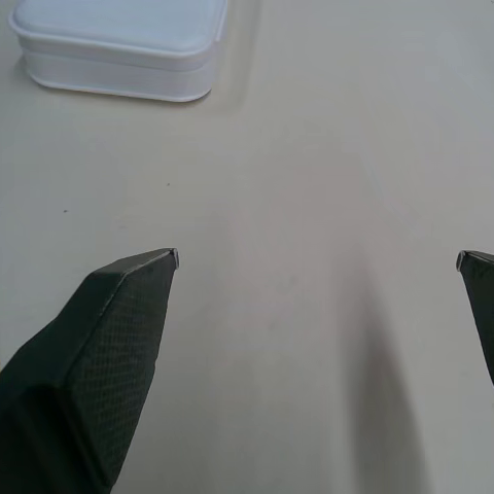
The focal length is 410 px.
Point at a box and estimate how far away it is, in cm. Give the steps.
Pixel: (125, 46)
Opposite edges: (22, 51), (217, 51)
Apparent size = 217 - 22 = 195 px
True size ≈ 7.7 cm
Distance from the camera = focal length · true size / apparent size = 410 · 7.7 / 195 = 16.2 cm
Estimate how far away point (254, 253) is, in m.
0.14
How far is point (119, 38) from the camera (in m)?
0.16
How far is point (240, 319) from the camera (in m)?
0.13
